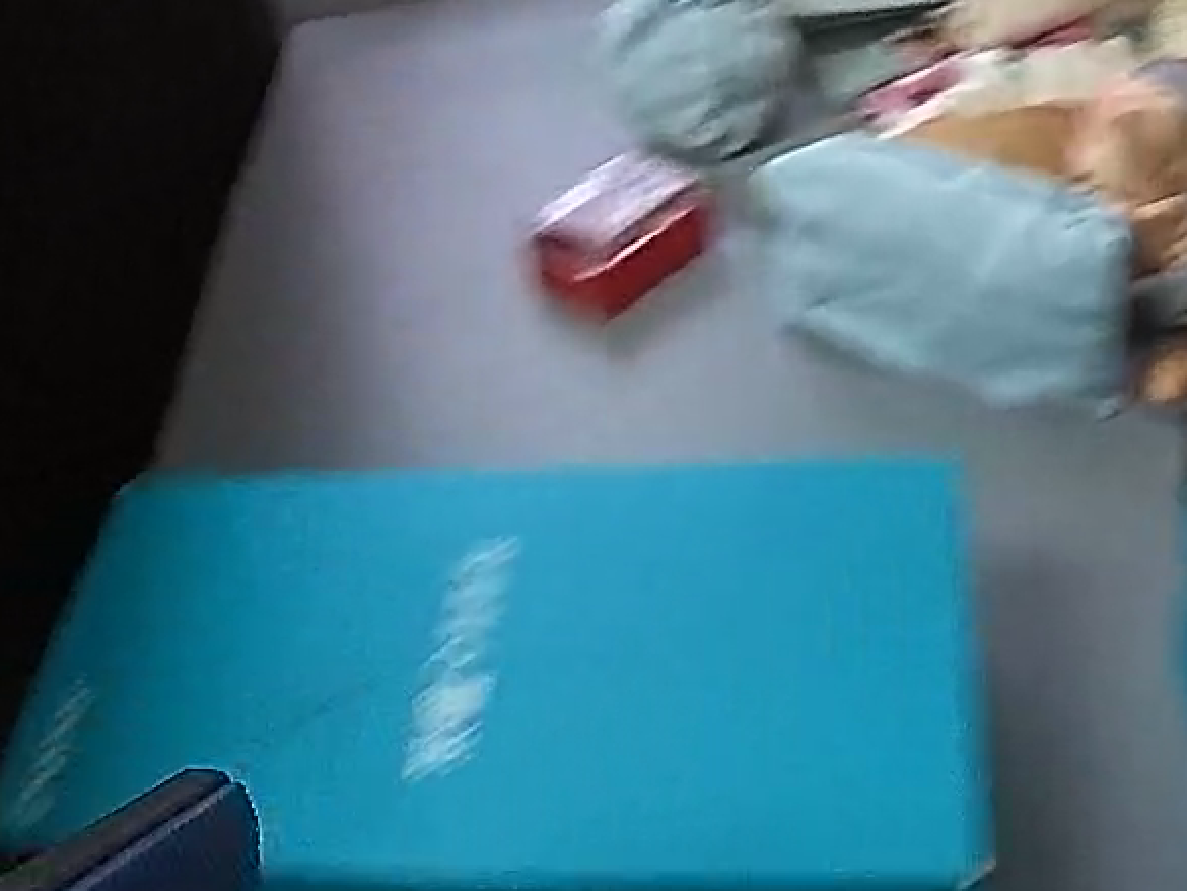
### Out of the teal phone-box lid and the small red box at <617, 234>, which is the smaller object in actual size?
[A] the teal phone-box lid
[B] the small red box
[B] the small red box

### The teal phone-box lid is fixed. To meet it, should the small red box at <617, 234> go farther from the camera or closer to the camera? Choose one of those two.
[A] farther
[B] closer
[B] closer

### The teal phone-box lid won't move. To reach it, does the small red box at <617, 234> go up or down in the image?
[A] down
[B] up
[A] down

